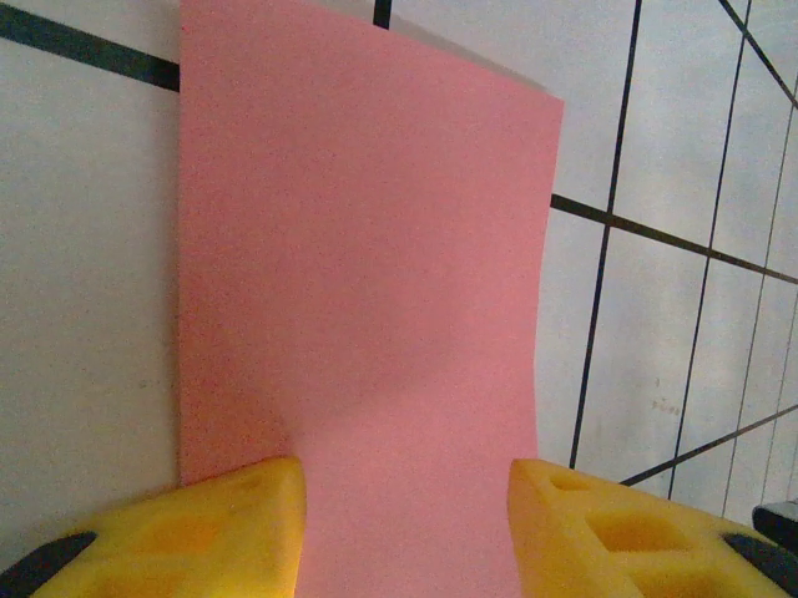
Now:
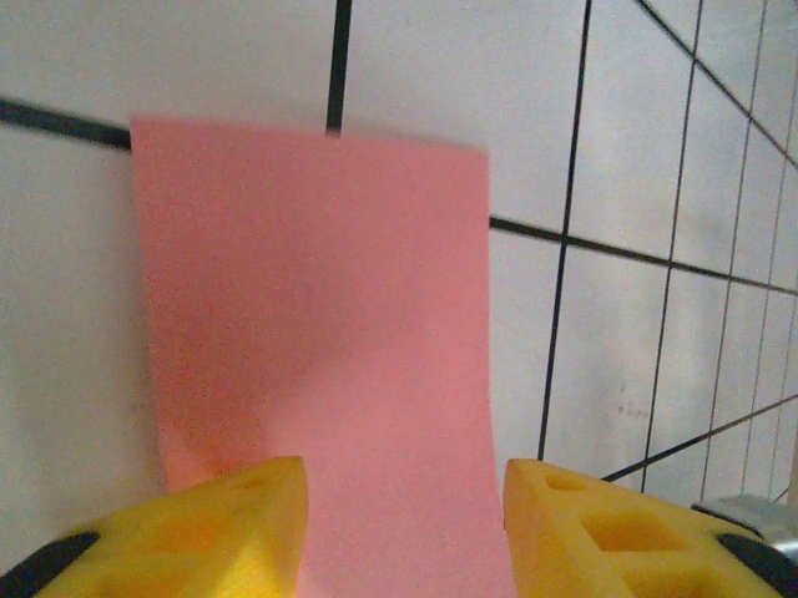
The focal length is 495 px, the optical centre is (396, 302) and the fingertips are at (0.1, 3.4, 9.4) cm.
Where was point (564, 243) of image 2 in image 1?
[607, 224]
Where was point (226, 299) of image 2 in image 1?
[257, 262]
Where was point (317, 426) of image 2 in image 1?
[342, 416]
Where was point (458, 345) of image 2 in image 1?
[499, 329]
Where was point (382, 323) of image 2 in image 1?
[422, 298]
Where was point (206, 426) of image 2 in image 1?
[228, 411]
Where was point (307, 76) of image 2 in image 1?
out of view
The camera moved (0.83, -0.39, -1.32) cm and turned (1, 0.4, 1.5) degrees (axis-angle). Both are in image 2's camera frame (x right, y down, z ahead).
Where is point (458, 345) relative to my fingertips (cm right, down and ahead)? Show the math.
Same point in image 1: (499, 329)
Lens distortion: small
Corrected for the turn = (499, 329) rotated by (-1, -0.4, -1.5) degrees = (496, 335)
Parallax in x = 496 - 458 = 38 px
Pixels from centre = 496 - 396 = 100 px
Depth = (focal length · move right - pixels from centre · move ahead) / parallax = (495 · 0.83 - 100 · (-1.32)) / 38 = (410.85 - (-132)) / 38 = 542.85 / 38 = 14.3 cm
Right of the camera = (x - centre x) · depth / focal length = (458 - 396) · 14.3 / 495 = 1.8 cm
Down from the camera = (y - centre y) · depth / focal length = (345 - 302) · 14.3 / 495 = 1.2 cm
From the fingertips = (right, down, depth) - fingertips = (1.8, 1.2, 14.3) - (0.1, 3.4, 9.4) = (1.7, -2.2, 4.9) cm
Would the fingertips close on that exact spot? no
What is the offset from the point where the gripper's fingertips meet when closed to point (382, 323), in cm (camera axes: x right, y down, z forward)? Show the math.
Same point in image 1: (422, 298)
Lens distortion: small
Corrected for the turn = (422, 298) rotated by (-1, -0.4, -1.5) degrees = (419, 306)
Parallax in x = 419 - 382 = 37 px
Pixels from centre = 419 - 396 = 23 px
Depth = (focal length · move right - pixels from centre · move ahead) / parallax = (495 · 0.83 - 23 · (-1.32)) / 37 = (410.85 - (-30.36)) / 37 = 441.21 / 37 = 11.9 cm
Right of the camera = (x - centre x) · depth / focal length = (382 - 396) · 11.9 / 495 = -0.3 cm
Down from the camera = (y - centre y) · depth / focal length = (323 - 302) · 11.9 / 495 = 0.5 cm
From the fingertips = (right, down, depth) - fingertips = (-0.3, 0.5, 11.9) - (0.1, 3.4, 9.4) = (-0.4, -2.9, 2.5) cm
Would the fingertips close on that exact spot? no
